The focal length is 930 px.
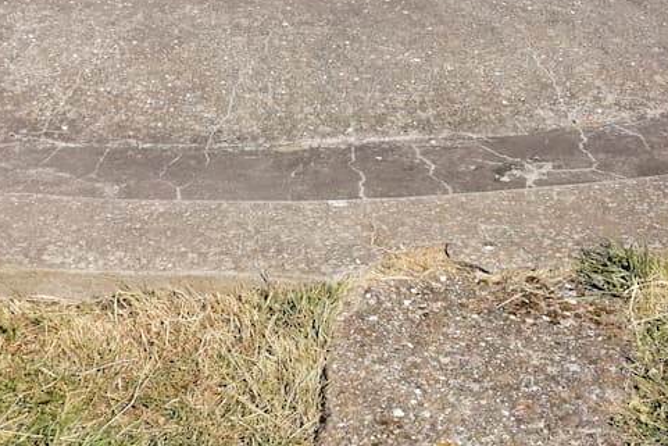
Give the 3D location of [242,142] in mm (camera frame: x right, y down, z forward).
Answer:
(-498, -437, 4977)

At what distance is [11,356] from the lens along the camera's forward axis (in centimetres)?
304

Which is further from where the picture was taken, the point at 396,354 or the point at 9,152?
the point at 9,152

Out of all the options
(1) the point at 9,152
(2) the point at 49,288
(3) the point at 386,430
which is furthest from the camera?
(1) the point at 9,152

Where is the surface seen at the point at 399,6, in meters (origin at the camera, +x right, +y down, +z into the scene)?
(0.42, -1.41, 5.96)

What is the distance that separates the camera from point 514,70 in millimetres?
5462

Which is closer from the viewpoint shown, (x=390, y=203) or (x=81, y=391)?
(x=81, y=391)

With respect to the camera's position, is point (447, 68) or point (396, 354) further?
point (447, 68)

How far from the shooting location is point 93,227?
135 inches

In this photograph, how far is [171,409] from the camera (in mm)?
2850

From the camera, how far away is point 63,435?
2.72 meters

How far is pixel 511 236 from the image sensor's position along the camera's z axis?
3.41 meters

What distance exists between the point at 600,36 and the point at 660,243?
2749 millimetres

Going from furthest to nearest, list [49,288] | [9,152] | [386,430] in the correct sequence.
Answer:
[9,152], [49,288], [386,430]

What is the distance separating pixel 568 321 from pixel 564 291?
161 millimetres

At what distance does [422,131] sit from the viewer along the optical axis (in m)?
5.08

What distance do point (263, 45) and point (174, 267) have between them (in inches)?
104

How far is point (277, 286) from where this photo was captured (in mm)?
3204

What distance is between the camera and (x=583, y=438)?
2.67 metres

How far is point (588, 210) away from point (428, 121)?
1.69m

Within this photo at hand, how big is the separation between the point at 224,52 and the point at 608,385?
133 inches

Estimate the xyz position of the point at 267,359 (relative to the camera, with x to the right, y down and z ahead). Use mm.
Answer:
(-211, 421, 2936)

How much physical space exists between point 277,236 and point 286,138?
1683 millimetres
